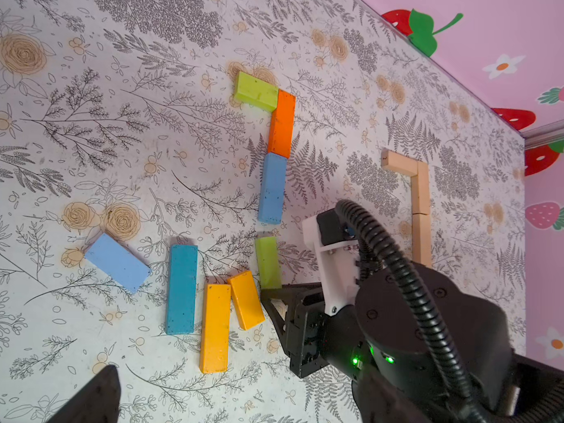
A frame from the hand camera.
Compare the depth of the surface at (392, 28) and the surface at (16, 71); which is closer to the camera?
The surface at (16, 71).

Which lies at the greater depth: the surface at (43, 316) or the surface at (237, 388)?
The surface at (237, 388).

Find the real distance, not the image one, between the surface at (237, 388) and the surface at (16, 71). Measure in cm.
Approximately 39.2 cm.

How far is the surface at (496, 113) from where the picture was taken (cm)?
Approximately 74.6 cm.

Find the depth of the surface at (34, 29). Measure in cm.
Approximately 25.0 cm.

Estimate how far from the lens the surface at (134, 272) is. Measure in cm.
Approximately 25.8 cm.

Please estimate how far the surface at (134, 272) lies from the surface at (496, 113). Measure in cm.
Approximately 85.8 cm.

